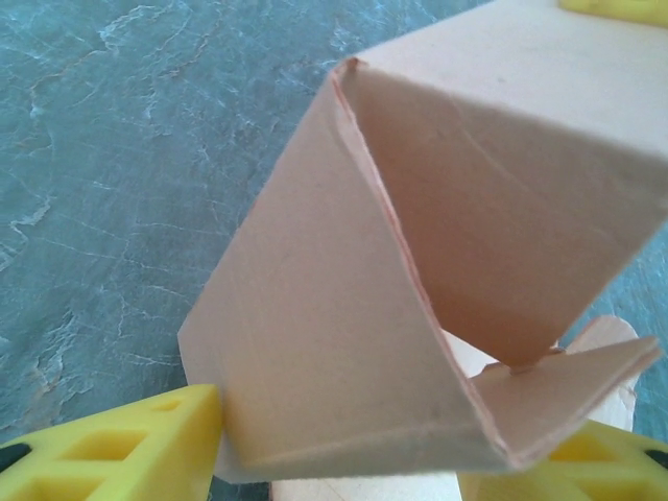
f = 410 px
[request] Find the gripper displacement, left-right and up-down in the camera view, that aligns it with the cardboard at pixel (470, 176). Give it in inches. A rough figure will do. Answer in a sentence.
[reply] The move is 1 inch to the right and 2 inches up.
